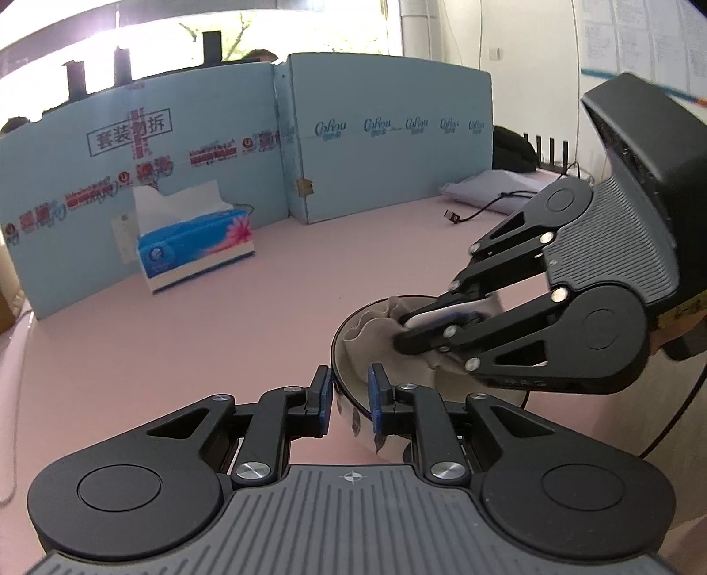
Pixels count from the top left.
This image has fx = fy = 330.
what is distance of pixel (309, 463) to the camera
18.2 centimetres
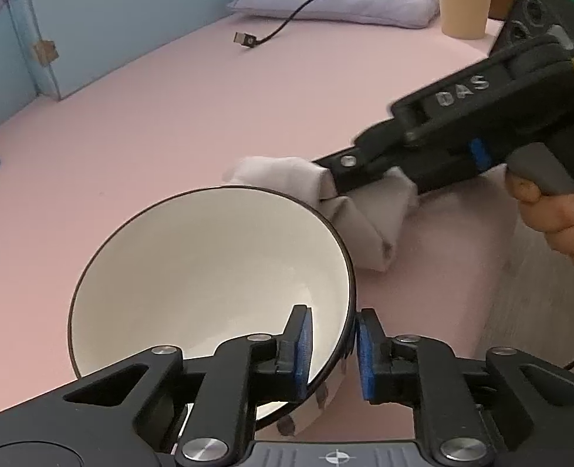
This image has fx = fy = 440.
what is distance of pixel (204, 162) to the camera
32.4 centimetres
